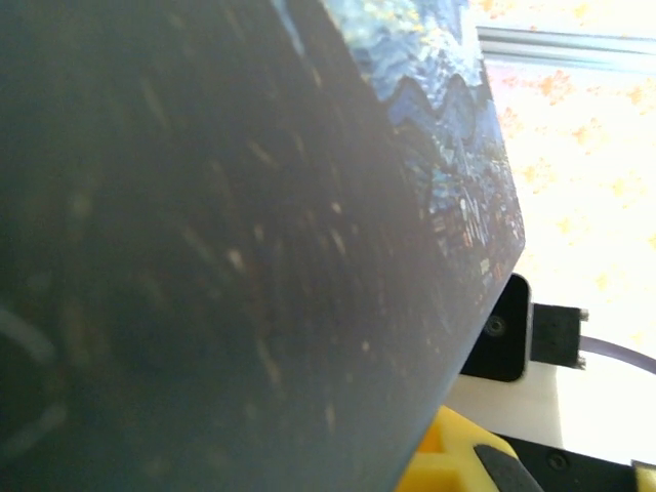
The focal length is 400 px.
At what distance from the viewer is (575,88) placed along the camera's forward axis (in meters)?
0.620

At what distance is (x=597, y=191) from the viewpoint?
0.601m

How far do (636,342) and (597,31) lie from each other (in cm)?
45.6

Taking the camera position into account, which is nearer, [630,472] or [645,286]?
[630,472]

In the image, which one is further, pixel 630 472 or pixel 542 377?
pixel 542 377

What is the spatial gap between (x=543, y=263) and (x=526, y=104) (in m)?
0.254

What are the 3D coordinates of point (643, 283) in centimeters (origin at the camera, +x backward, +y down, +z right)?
(-57.4, 5.2, 46.0)

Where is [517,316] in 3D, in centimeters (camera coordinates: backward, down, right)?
(-15.2, 2.6, 7.4)

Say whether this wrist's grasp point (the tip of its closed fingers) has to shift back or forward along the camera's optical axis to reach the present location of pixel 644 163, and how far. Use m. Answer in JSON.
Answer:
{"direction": "forward", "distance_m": 0.498}

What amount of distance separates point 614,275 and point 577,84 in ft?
0.975

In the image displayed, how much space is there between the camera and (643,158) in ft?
1.943

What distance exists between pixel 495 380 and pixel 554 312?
0.034m

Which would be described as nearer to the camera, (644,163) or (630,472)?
(630,472)

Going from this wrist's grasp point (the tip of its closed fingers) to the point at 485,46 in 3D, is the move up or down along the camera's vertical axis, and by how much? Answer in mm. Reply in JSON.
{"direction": "up", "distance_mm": 350}

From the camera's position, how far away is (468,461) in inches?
2.27

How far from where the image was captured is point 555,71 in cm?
62.8

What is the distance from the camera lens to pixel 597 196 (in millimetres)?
600

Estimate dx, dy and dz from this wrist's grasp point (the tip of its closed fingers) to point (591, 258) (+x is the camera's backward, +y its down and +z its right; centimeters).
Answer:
(-49.8, -1.7, 39.7)

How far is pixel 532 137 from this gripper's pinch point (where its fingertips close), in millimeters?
659

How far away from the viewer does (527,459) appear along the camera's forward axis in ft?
0.421

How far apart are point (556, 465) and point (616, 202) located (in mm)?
608

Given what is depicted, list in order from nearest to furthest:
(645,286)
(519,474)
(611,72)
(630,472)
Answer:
1. (519,474)
2. (630,472)
3. (645,286)
4. (611,72)

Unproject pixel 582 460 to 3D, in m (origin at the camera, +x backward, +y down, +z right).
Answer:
(-0.123, 0.066, 0.080)

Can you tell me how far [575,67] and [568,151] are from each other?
133 millimetres

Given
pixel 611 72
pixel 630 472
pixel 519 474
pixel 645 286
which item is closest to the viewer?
pixel 519 474

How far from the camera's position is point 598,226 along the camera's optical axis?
0.595 meters

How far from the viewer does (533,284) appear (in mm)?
606
